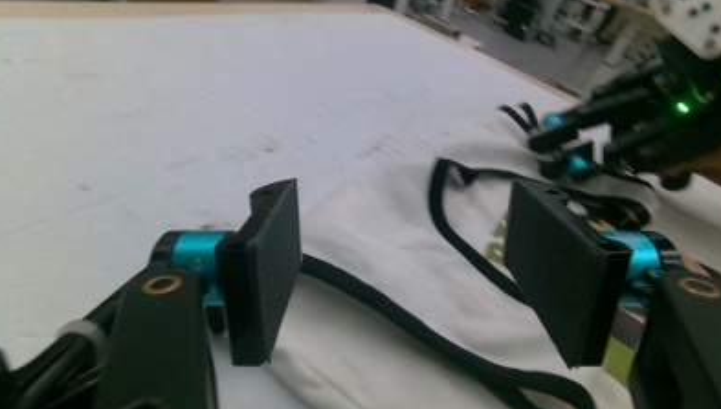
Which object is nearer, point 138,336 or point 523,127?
point 138,336

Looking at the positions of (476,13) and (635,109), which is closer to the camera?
(635,109)

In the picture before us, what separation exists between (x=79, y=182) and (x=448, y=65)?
41.8 centimetres

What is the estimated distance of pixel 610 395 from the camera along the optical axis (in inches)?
6.44

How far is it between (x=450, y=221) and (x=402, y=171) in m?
0.045

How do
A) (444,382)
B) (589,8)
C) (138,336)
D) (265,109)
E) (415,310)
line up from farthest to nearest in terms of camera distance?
(589,8), (265,109), (415,310), (444,382), (138,336)

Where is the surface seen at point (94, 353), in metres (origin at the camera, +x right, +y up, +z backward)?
(-0.041, -0.023, -0.062)

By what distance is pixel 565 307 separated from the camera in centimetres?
7.8

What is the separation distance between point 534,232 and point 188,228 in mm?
145

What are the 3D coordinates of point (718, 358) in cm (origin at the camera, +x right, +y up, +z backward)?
(4.7, -2.0, -5.1)

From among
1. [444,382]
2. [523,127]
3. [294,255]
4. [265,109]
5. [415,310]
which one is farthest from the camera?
[523,127]

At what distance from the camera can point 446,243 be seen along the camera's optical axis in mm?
214

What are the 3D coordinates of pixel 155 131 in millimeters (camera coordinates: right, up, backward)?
(-116, 41, -226)

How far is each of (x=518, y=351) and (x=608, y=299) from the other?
0.112 meters

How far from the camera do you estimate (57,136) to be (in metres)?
0.201

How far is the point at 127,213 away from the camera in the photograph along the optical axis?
0.175 metres

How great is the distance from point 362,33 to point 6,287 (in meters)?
0.445

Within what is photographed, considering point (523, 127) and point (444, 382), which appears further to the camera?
point (523, 127)

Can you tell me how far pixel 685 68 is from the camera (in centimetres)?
25.4

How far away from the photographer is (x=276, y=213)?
8.5cm

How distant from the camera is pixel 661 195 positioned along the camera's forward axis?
35.3 centimetres

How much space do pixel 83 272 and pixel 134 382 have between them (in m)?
0.123

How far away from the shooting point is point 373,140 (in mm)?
285
